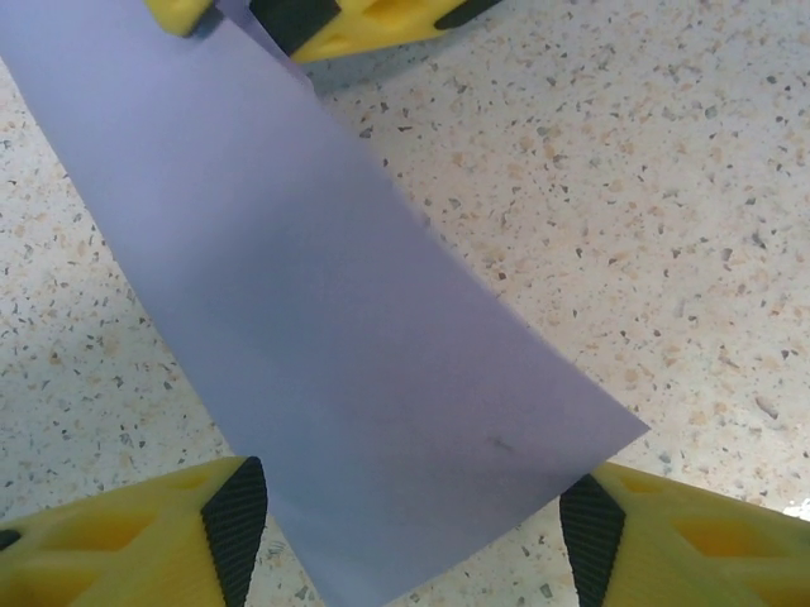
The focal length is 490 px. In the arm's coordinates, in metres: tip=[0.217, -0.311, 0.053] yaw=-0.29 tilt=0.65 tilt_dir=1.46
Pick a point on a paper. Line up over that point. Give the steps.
Paper: at (411, 423)
Where the gripper would land: (432, 455)
Gap right in the image ≈ -0.006 m
Gap up in the image ≈ 0.009 m
Image right, in the arm's axes = (cos(yaw), sin(yaw)) = (cos(-0.29), sin(-0.29)) = (0.958, -0.286)
Image up, in the arm's axes = (-sin(yaw), cos(yaw)) = (0.286, 0.958)
Move = gap right × image right + gap up × image up = -0.006 × (0.958, -0.286) + 0.009 × (0.286, 0.958) = (-0.003, 0.010) m
Goal = tip + move = (0.217, -0.311) + (-0.003, 0.010) = (0.214, -0.301) m
Distance to move = √((-0.003)² + 0.010²) = 0.010 m
Lined up to begin with (within 0.02 m)? 0.010 < 0.02, so yes
